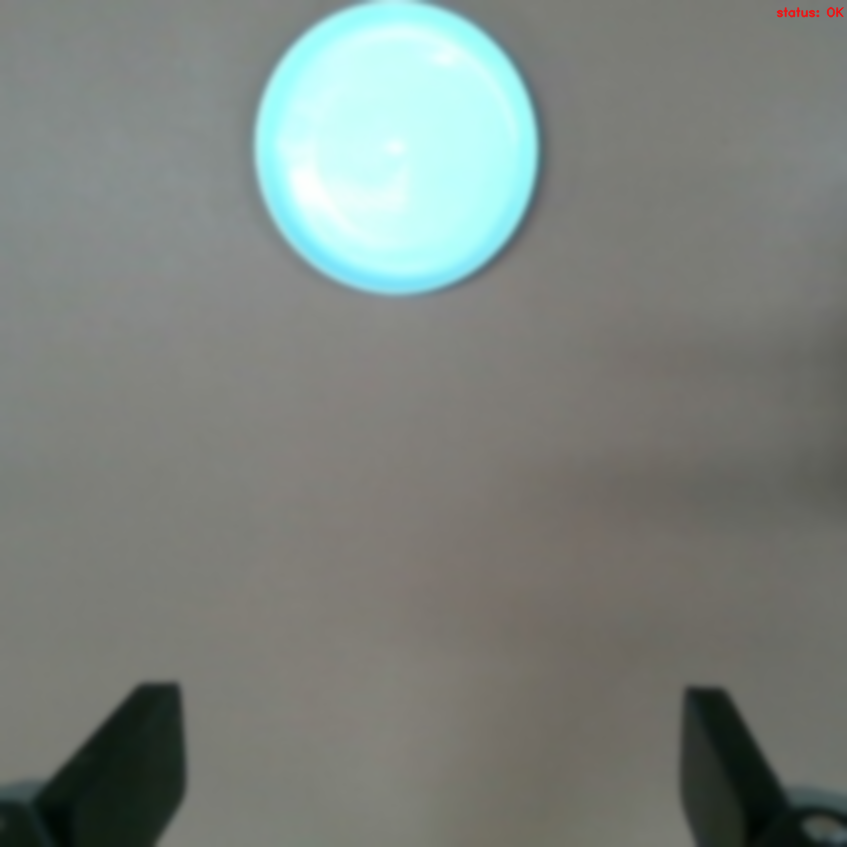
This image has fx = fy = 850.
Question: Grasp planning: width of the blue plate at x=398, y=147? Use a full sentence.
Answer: Edge to edge, the blue plate at x=398, y=147 spans 18.8 centimeters.

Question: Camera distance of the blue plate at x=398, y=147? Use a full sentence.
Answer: In this image, the depth of the blue plate at x=398, y=147 is roughly 56.6 centimeters.

